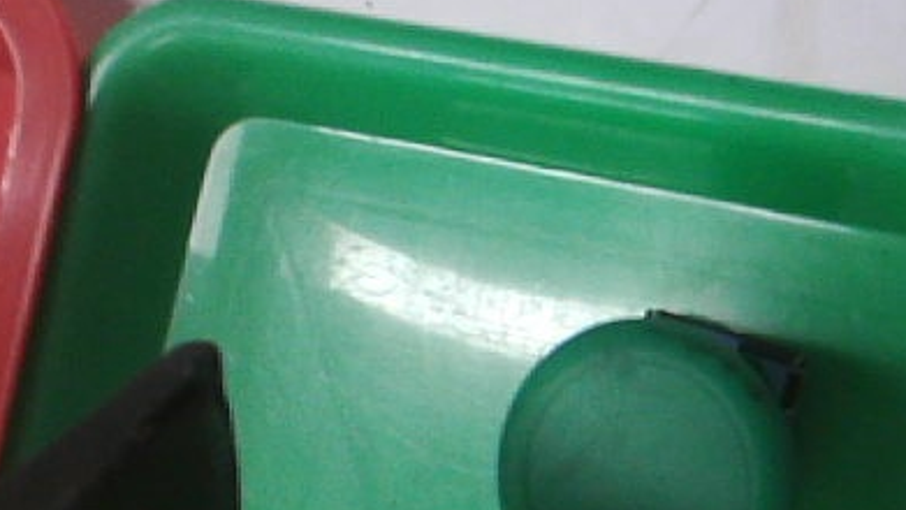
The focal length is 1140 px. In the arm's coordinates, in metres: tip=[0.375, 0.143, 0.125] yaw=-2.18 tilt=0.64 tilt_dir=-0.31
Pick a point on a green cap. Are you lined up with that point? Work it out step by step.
Green cap: at (652, 474)
Spot straight below the gripper: (655, 412)
Gap right in the image ≈ -0.001 m
Gap up in the image ≈ -0.007 m
Image right, in the arm's axes = (cos(yaw), sin(yaw)) = (cos(-2.18), sin(-2.18)) = (-0.572, -0.820)
Image up, in the arm's axes = (-sin(yaw), cos(yaw)) = (0.820, -0.572)
Move = gap right · image right + gap up · image up = -0.001 · (-0.572, -0.820) + (-0.007) · (0.820, -0.572) = (-0.005, 0.005) m
New position = tip + move = (0.375, 0.143) + (-0.005, 0.005) = (0.370, 0.148) m
Length of the move = √((-0.005)² + 0.005²) = 0.007 m
Lined up (within 0.02 m)? 0.007 < 0.02, so yes
